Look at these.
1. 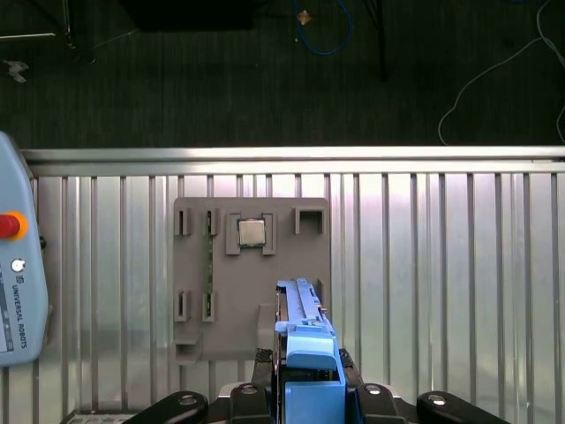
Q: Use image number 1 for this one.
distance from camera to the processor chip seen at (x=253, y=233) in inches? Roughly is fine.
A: 18
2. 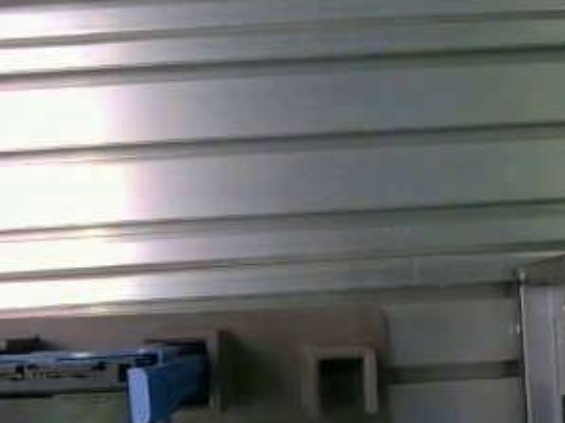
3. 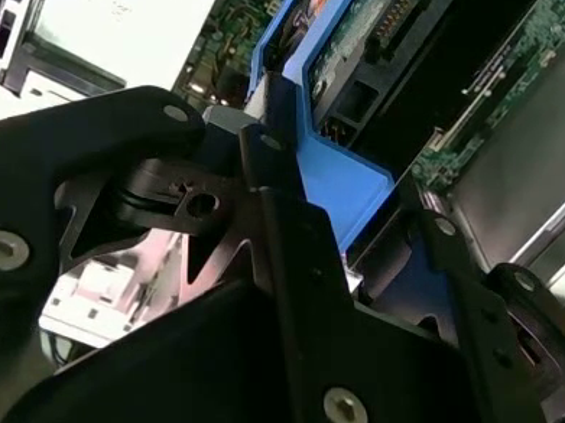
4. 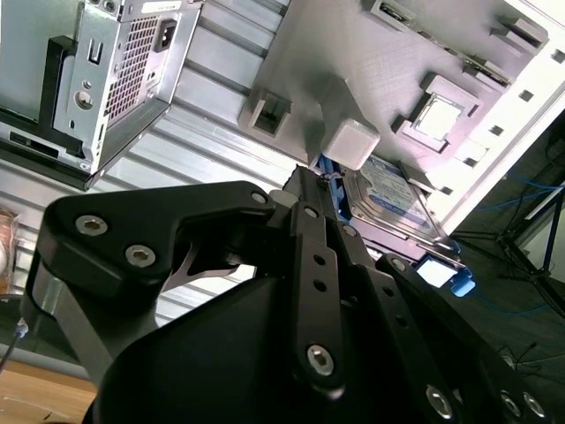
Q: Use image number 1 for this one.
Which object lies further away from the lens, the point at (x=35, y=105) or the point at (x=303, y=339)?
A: point at (x=35, y=105)
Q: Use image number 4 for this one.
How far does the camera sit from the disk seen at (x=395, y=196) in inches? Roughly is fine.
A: 12
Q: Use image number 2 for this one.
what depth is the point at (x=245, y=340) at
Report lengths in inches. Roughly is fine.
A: 14
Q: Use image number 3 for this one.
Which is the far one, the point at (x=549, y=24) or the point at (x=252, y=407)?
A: point at (x=549, y=24)
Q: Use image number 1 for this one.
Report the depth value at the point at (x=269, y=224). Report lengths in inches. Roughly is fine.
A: 18
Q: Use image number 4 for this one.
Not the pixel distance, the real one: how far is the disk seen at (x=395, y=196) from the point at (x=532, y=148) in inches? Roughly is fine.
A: 47
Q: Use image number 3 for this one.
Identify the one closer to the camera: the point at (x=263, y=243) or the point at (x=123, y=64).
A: point at (x=263, y=243)
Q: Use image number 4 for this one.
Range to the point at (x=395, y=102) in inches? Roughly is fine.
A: 13
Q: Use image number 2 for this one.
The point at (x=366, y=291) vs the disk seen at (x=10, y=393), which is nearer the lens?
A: disk seen at (x=10, y=393)
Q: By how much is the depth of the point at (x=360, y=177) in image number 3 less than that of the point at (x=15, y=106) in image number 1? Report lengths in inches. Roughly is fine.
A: 45
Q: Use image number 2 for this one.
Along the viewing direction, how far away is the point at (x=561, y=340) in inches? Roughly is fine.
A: 14
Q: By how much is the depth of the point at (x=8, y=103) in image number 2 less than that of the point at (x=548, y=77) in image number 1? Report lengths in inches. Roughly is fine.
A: 37
